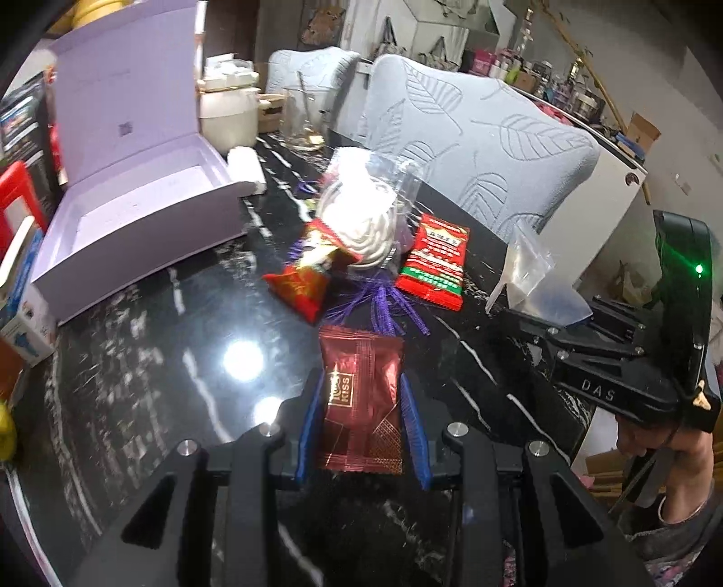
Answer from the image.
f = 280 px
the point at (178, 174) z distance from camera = 0.31 m
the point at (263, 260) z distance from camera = 0.23 m
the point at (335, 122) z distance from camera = 0.56 m
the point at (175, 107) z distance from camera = 0.25 m
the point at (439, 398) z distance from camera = 0.18 m
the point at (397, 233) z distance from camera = 0.23 m
